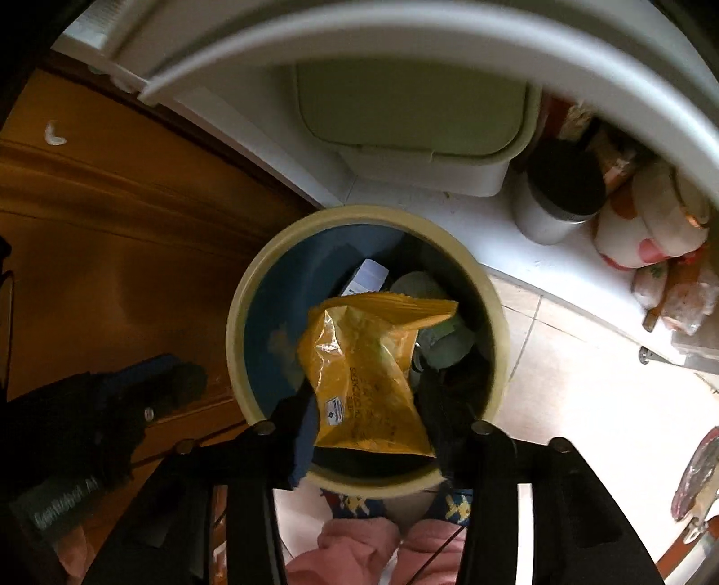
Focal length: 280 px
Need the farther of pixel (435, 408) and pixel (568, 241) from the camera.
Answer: Pixel (568, 241).
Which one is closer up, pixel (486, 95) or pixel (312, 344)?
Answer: Pixel (312, 344).
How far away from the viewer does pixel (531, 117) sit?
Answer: About 135 mm.
